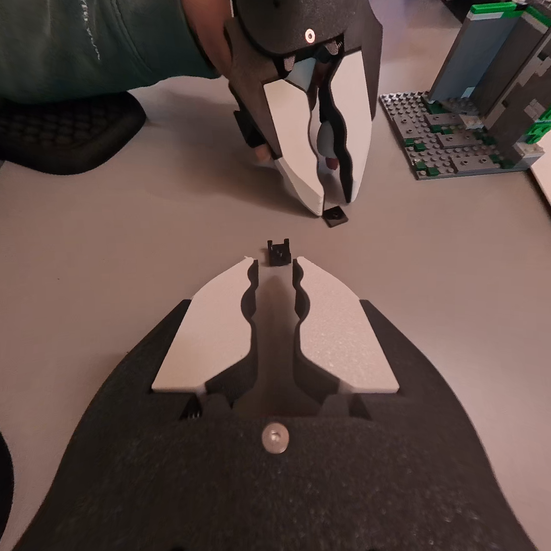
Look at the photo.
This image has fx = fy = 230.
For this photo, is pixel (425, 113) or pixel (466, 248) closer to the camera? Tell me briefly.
Comparing how far pixel (425, 113) and pixel (466, 248) are from the camera, the nearer is pixel (466, 248).
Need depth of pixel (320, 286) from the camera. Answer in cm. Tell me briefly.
Looking through the camera, pixel (320, 286) is about 10.2 cm away.
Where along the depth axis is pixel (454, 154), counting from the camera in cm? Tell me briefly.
Pixel (454, 154) appears at a camera distance of 21.2 cm.
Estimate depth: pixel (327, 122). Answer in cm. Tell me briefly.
Pixel (327, 122) sits 18.8 cm from the camera.
